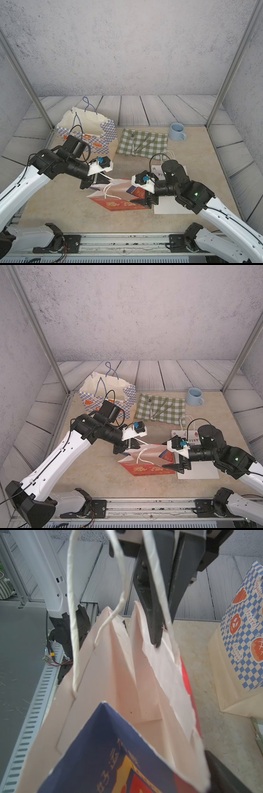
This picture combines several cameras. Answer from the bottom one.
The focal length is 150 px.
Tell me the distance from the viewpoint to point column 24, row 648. About 48.0 centimeters from the camera.
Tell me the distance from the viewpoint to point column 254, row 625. About 31.1 centimeters from the camera.
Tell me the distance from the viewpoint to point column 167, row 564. About 11.8 centimeters from the camera.
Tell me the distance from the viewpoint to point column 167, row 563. About 11.8 centimeters from the camera.
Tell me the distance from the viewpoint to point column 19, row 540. About 28.1 centimeters from the camera.
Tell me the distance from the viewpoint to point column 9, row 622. About 54.8 centimeters from the camera.
